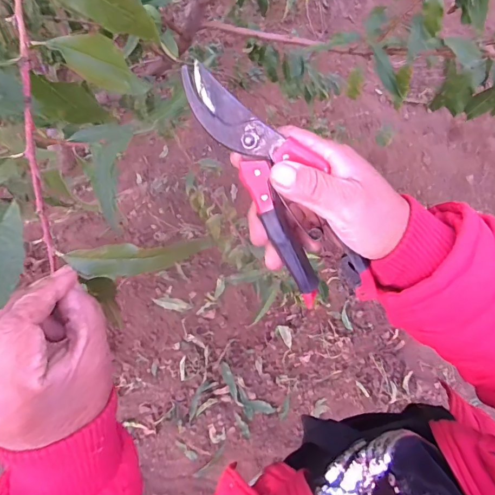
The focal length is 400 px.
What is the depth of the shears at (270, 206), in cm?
26.8
